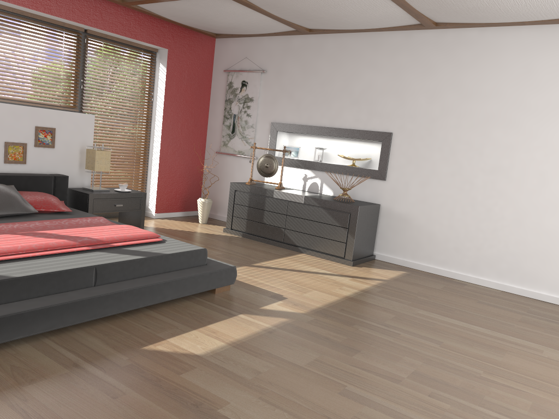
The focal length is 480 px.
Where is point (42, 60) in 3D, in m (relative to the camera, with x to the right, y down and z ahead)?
(-2.39, -1.50, 4.88)

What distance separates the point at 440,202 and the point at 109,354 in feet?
11.7

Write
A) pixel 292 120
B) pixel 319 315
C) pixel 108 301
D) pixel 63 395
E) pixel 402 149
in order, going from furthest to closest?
pixel 292 120
pixel 402 149
pixel 319 315
pixel 108 301
pixel 63 395

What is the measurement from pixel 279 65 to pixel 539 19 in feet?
9.53

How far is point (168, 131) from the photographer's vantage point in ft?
20.1

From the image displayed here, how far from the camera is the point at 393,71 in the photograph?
5.07 metres

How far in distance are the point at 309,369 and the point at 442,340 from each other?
1083mm

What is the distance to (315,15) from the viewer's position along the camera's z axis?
4.45 metres

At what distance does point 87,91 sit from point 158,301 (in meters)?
3.28

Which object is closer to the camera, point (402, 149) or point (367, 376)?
point (367, 376)

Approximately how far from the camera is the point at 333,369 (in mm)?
2515

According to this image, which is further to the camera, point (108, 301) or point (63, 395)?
point (108, 301)

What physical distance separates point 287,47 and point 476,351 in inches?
164

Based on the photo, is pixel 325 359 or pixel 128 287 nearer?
pixel 325 359

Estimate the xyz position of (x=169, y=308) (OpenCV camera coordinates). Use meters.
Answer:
(-0.71, 0.64, 3.11)

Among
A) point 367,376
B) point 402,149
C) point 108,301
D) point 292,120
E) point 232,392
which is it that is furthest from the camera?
point 292,120

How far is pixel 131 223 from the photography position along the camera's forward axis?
17.8 feet

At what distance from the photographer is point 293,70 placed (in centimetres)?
580

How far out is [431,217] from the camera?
16.1 ft

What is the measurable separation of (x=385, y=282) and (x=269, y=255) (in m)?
1.20

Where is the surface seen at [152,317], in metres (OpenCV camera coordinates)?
(-0.77, 0.66, 2.93)

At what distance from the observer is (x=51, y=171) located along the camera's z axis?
4.88 m

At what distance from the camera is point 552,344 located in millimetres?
3256
